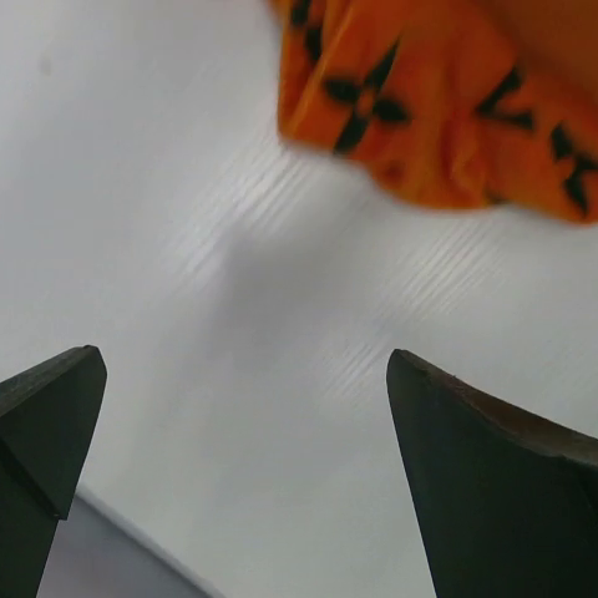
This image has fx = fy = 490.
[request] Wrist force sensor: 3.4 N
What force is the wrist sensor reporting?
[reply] The wrist sensor is reporting a force of 3.4 N.
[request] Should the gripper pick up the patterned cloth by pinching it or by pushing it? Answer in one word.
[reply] Pinching
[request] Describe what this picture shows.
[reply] A piece of orange fabric with a dark printed pattern lies on a pale, smooth surface, with two dark gripper fingers in the lower corners.
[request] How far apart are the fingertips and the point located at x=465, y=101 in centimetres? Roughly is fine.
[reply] About 17 cm.
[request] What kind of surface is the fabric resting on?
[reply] It is resting on a smooth, pale surface that looks white or light grey.
